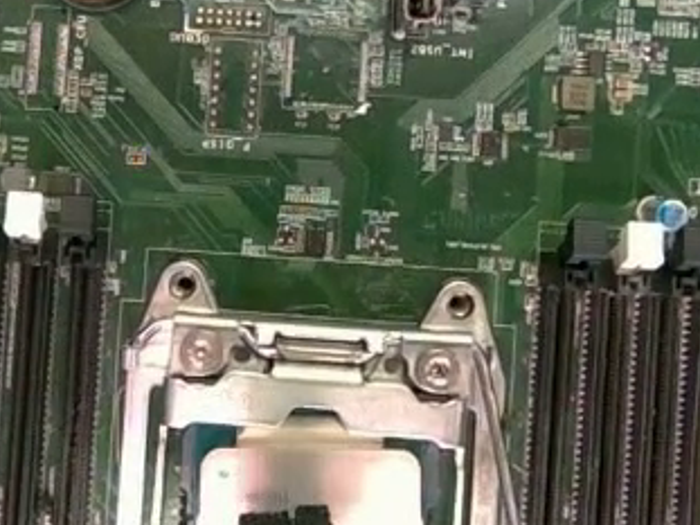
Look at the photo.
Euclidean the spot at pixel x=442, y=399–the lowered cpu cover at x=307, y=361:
2.7 cm.
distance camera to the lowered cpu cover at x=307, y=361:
17.7 cm.
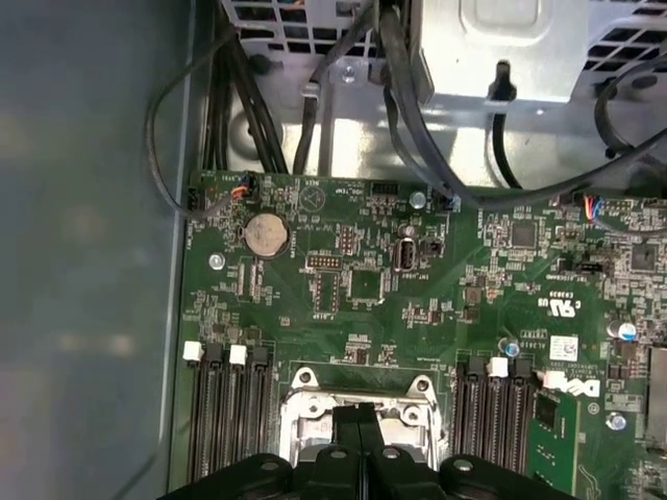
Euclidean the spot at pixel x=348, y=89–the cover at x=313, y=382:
14.9 cm.
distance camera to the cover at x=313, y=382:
19.6 cm.
